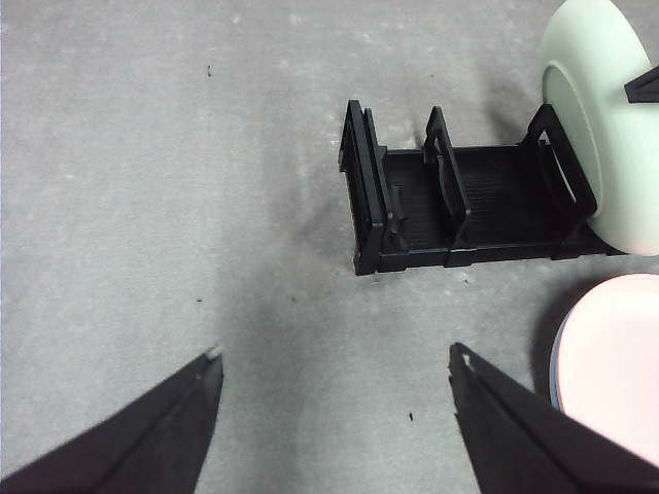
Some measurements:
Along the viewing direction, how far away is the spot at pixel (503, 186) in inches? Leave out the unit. 17.2
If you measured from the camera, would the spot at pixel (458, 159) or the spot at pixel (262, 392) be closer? spot at pixel (262, 392)
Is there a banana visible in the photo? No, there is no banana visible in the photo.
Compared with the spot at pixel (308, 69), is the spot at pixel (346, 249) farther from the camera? no
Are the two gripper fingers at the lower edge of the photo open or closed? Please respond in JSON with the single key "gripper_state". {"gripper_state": "open"}
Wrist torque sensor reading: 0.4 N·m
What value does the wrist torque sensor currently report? The wrist torque sensor reports 0.4 N·m.
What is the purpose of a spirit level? A spirit level is used to check whether a surface is perfectly horizontal or vertical.
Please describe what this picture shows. The picture shows a black rack on a grey surface with a pale green dish at its right end, a pale pink round dish nearby, and two dark gripper fingers at the lower edge.
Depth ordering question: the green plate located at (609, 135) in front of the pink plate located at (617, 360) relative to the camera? yes
